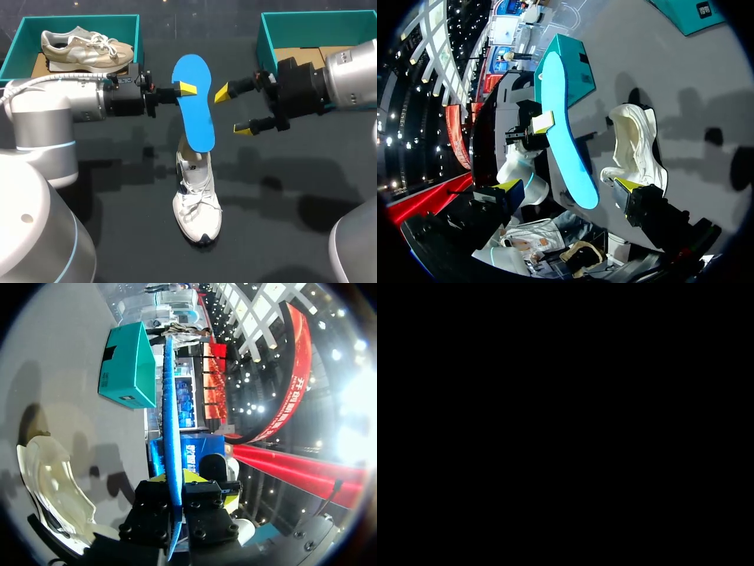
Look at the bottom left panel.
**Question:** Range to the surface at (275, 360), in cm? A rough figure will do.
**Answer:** 364 centimeters

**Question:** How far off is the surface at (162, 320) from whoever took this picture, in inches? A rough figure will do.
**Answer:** 152 inches

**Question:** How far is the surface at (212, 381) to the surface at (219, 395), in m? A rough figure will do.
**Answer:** 0.95 meters

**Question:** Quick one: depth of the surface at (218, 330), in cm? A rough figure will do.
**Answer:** 623 centimeters

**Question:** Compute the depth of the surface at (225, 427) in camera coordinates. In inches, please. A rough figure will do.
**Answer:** 263 inches

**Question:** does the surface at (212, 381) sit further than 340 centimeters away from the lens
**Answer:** yes

